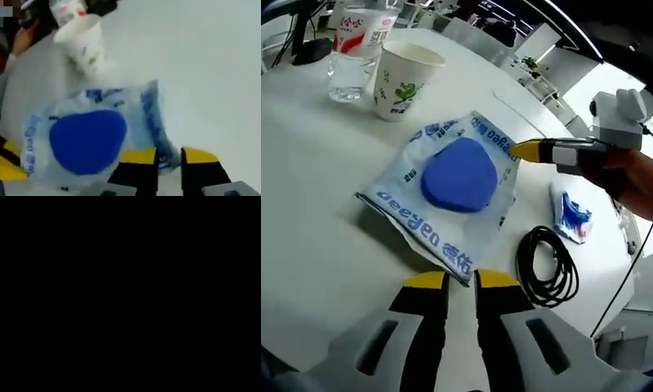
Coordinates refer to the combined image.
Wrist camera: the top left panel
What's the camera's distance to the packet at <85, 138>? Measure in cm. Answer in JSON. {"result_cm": 16.4}
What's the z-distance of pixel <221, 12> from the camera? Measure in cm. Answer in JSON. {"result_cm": 26.3}
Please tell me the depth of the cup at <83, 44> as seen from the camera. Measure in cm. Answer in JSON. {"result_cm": 17.3}
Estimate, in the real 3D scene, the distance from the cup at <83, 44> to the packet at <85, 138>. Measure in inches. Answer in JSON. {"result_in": 4.4}
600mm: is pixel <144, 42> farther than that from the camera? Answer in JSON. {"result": false}
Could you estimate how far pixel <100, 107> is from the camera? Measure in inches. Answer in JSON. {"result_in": 7.2}
